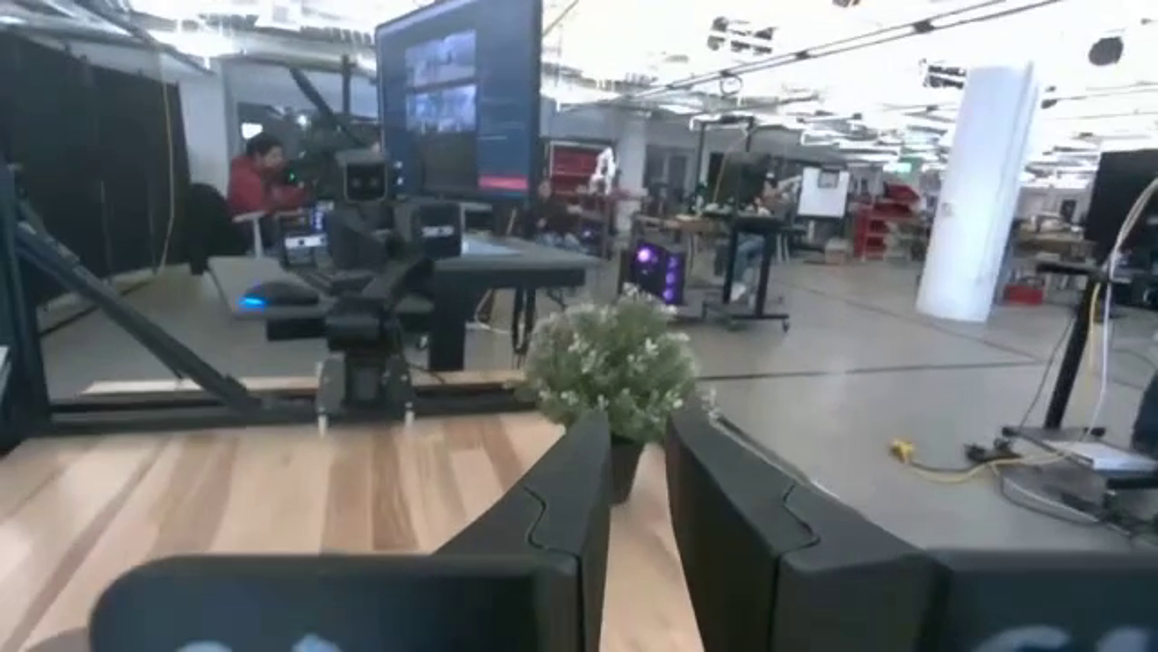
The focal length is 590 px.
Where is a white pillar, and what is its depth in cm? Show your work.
Pixel: (1003, 89)
Opposite edges: (950, 318), (1008, 66)
Size in the image = sqrt((1008 - 950)^2 + (318 - 66)^2) = 259 px
Physical size: about 209.0 cm
Distance from the camera = focal length * physical size / size in the image = 590 * 209.0 / 259 = 476.1 cm
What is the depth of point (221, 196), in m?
4.144
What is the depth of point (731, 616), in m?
0.072
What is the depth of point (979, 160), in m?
4.916
